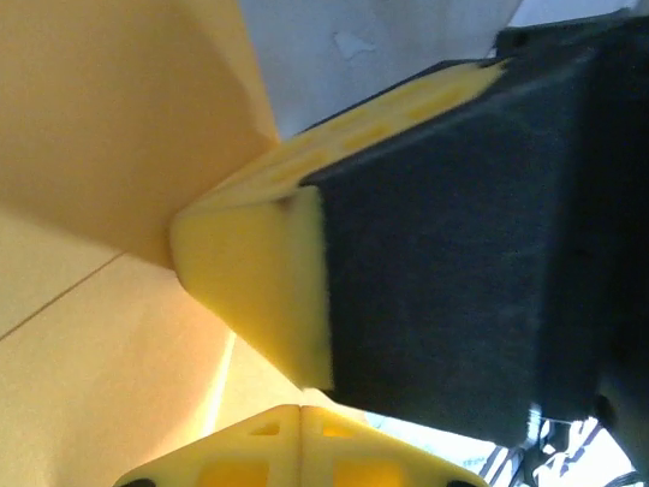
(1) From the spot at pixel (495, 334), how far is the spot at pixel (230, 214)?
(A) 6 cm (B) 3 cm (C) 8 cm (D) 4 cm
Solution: (D) 4 cm
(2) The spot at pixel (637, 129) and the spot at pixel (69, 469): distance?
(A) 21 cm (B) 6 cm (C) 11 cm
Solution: (C) 11 cm
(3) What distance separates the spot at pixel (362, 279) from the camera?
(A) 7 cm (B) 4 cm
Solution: (A) 7 cm
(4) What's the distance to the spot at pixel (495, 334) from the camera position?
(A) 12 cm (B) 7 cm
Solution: (B) 7 cm
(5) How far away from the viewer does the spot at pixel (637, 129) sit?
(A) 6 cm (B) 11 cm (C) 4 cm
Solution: (A) 6 cm
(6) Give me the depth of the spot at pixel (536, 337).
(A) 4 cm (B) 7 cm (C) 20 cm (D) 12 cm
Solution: (B) 7 cm
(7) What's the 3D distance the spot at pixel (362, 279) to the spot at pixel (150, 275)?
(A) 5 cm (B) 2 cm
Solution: (A) 5 cm
